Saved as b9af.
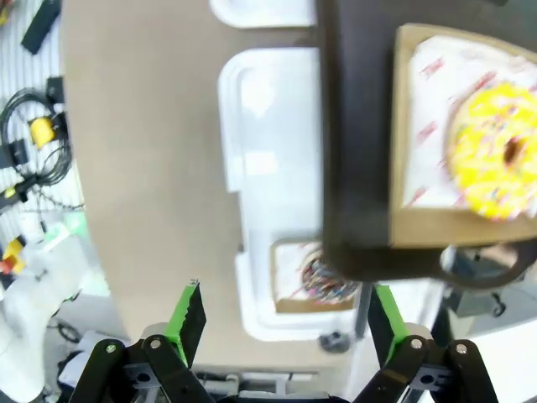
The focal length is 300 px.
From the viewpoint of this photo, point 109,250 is 47.2 centimetres away.
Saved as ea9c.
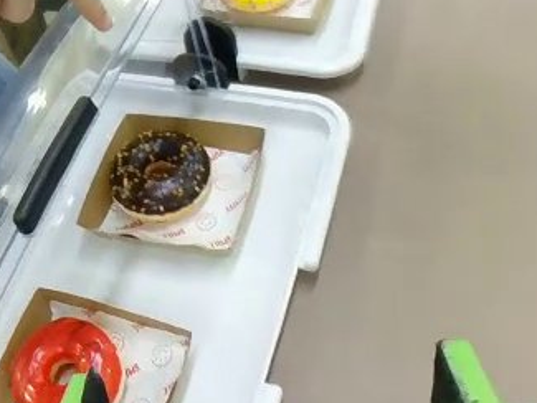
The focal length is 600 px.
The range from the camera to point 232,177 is 54.8 centimetres.
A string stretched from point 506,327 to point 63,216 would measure 40.4 centimetres.
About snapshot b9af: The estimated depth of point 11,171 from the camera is 55.8 centimetres.
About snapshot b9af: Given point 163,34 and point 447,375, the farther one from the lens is point 163,34.
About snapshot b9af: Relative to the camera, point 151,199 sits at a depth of 43.3 centimetres.
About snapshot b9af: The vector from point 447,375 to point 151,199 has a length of 43.1 centimetres.
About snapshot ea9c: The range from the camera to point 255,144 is 55.5 centimetres.
